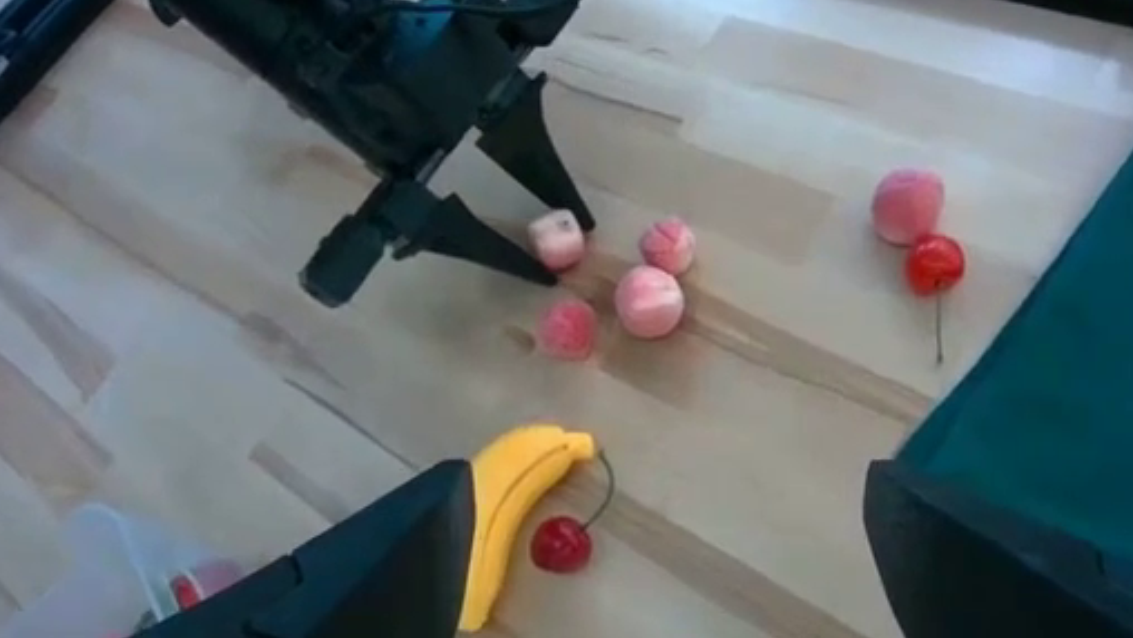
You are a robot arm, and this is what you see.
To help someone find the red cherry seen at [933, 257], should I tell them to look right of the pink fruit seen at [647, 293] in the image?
Yes
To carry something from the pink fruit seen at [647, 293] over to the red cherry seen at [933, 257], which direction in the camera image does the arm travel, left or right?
Right
